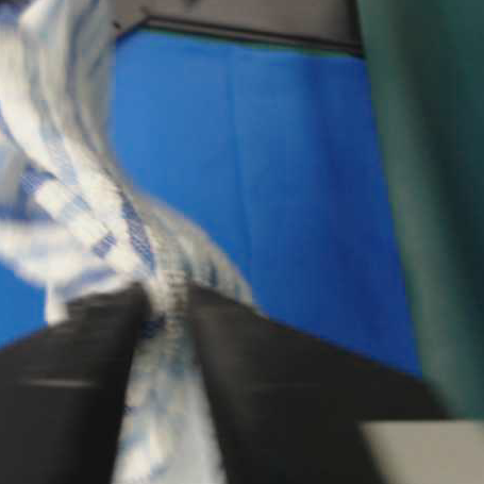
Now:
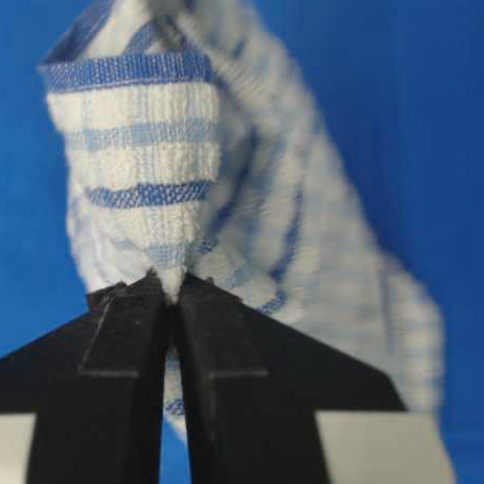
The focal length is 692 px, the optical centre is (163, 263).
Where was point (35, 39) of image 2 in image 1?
out of view
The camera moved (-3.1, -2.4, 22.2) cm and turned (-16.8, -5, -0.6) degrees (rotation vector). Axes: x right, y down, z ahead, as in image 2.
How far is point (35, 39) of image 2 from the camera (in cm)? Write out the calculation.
Same point in image 1: out of view, so can't triangulate
Depth by eye ≈ 30.1 cm
